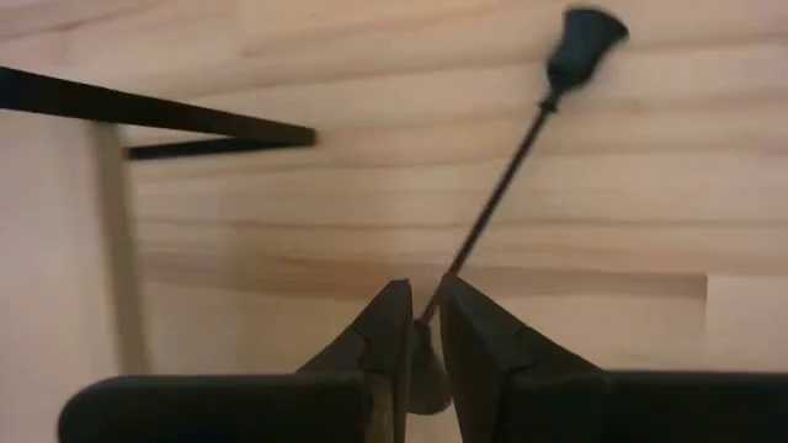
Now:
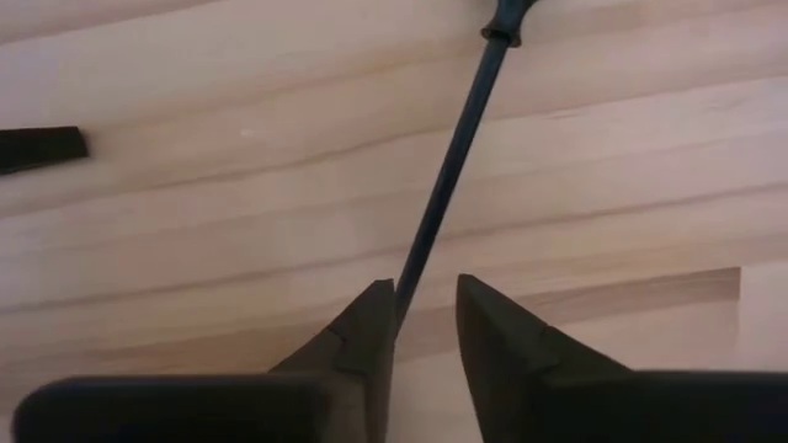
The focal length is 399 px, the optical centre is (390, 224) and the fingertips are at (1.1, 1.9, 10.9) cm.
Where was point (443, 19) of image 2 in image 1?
[518, 92]
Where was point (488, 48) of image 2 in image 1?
[537, 112]
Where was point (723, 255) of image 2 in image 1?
[696, 263]
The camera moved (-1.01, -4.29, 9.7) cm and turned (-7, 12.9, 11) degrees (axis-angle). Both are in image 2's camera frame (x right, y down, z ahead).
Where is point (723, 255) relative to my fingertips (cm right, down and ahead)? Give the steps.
Match in image 1: (696, 263)
Lens distortion: small
With the camera's turn undone = (696, 263) rotated by (7, -12.9, -11) degrees = (571, 169)
Shift in x = 571 − 723 = -152 px
Pixels from centre = 571 − 390 = 181 px
Depth = (focal length × move right − pixels from centre × move ahead) ÷ shift = (399 × (-1.01) − 181 × 9.7) ÷ (-152) = (-402.99 − 1755.7) ÷ (-152) = -2158.69 ÷ (-152) = 14.2 cm
Right of the camera = (x − centre x) × depth ÷ focal length = (723 − 390) × 14.2 ÷ 399 = 11.9 cm
Down from the camera = (y − centre y) × depth ÷ focal length = (255 − 224) × 14.2 ÷ 399 = 1.1 cm
Offset = (right, down, depth) − fingertips = (11.9, 1.1, 14.2) − (1.1, 1.9, 10.9) = (10.8, -0.8, 3.3) cm
If I closed now, would that point be between the fingertips? no
